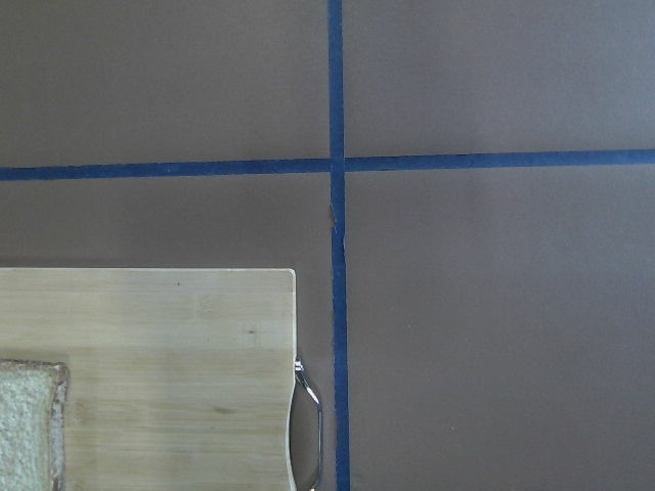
**What distance separates the surface at x=446, y=260 from the camera?
(a) 34.2 centimeters
(b) 18.0 centimeters**
a

**How far off is the surface at x=391, y=191 from whoever took this picture?
(a) 56.7 centimeters
(b) 34.3 centimeters**
b

**How far into the scene is the surface at x=330, y=369, counting from the camera?
(a) 34.3 centimeters
(b) 48.0 centimeters
(c) 67.3 centimeters
(d) 24.4 centimeters**
a

**How far off is the surface at x=533, y=268 from whoever took this picture?
(a) 34.0 centimeters
(b) 23.1 centimeters**
a

**Give the 3D distance separating the surface at x=244, y=242 and the surface at x=533, y=268.
(a) 10.2 centimeters
(b) 21.0 centimeters
(c) 4.9 centimeters
(d) 43.3 centimeters**
b

